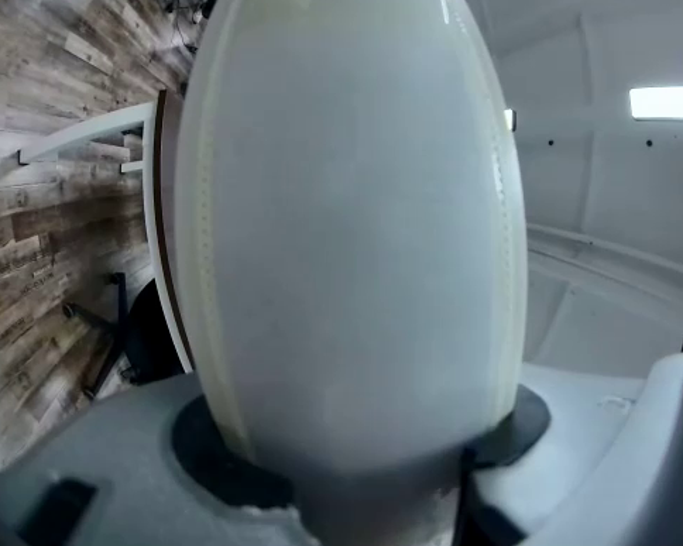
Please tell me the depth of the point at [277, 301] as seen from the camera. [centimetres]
5 centimetres

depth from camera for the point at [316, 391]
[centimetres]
6 centimetres

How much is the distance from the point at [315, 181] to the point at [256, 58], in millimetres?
43 millimetres

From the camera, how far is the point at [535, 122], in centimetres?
157 centimetres

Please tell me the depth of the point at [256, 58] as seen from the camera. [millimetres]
42 millimetres

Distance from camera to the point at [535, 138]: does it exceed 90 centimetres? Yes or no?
Yes

